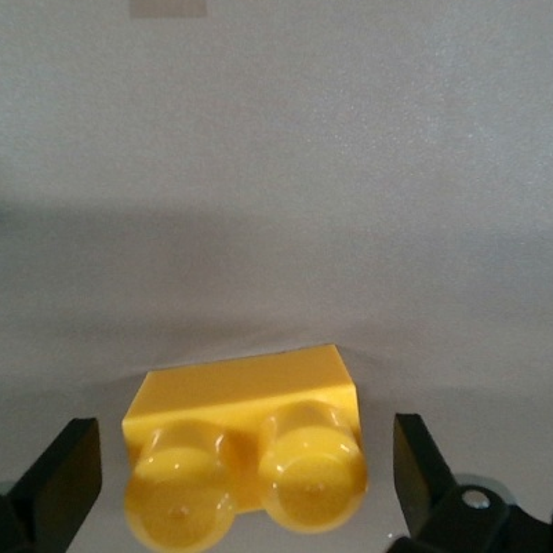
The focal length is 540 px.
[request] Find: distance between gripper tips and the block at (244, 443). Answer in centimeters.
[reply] Approx. 2.5 cm.
